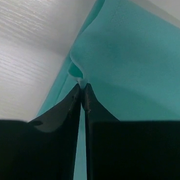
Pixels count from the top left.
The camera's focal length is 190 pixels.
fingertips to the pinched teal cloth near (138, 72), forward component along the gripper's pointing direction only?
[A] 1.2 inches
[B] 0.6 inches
A
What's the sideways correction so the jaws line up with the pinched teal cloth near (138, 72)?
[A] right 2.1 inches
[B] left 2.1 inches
A
